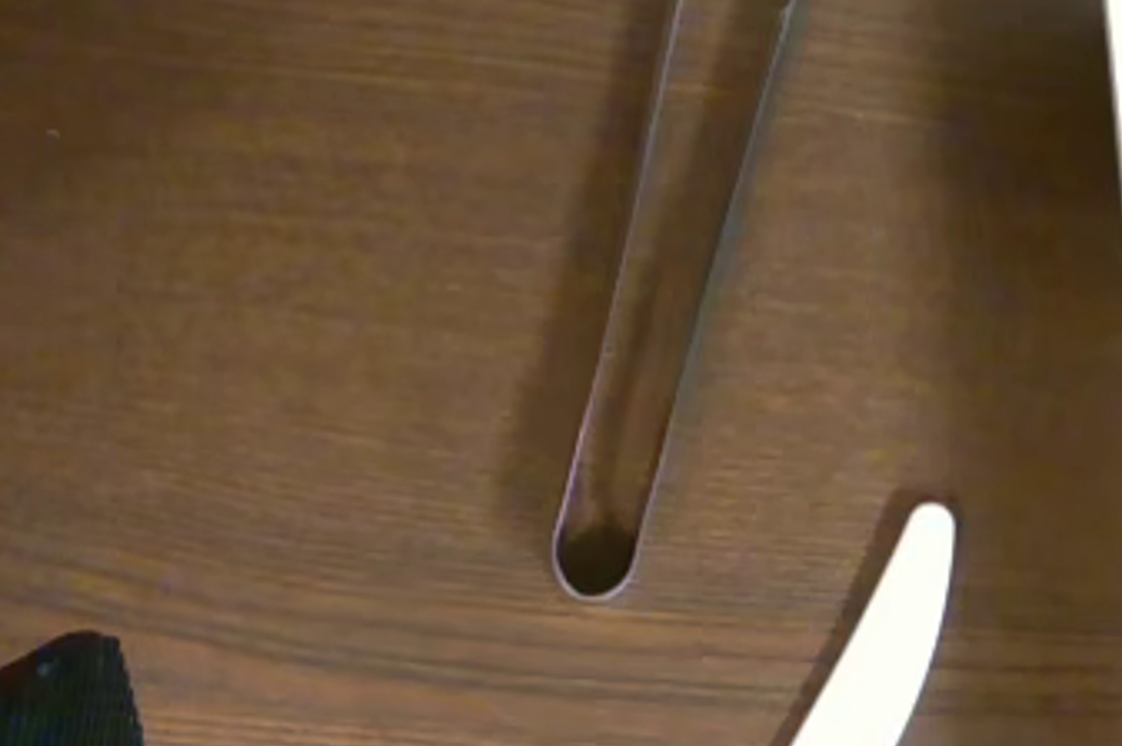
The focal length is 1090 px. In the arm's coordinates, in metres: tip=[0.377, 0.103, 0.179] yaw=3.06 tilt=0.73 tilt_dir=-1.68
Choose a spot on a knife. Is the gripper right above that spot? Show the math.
Knife: pixel (850, 717)
Going straight down, the gripper lands at: (630, 636)
Offset right in the image: about 0.056 m
Offset up in the image: about -0.020 m
Image right, in the arm's axes = (cos(yaw), sin(yaw)) = (cos(3.06), sin(3.06)) = (-0.997, 0.082)
Image up, in the arm's axes = (-sin(yaw), cos(yaw)) = (-0.082, -0.997)
Move = offset right * image right + offset up * image up = 0.056 * (-0.997, 0.082) + (-0.020) * (-0.082, -0.997) = (-0.054, 0.025) m
Goal = tip + move = (0.377, 0.103) + (-0.054, 0.025) = (0.323, 0.128) m
Distance to move = sqrt((-0.054)^2 + 0.025^2) = 0.060 m
Lined up (within 0.02 m)? 0.060 >= 0.02, so no
